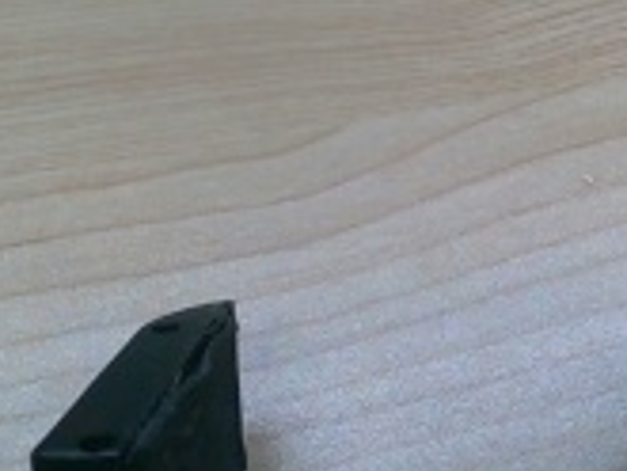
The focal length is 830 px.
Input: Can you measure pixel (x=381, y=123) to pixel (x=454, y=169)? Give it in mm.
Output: 15 millimeters
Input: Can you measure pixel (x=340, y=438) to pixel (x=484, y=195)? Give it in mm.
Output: 46 millimeters
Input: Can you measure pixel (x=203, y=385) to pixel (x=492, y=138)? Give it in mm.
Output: 76 millimeters
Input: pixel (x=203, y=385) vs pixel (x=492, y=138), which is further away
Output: pixel (x=492, y=138)
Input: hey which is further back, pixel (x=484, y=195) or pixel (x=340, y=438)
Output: pixel (x=484, y=195)
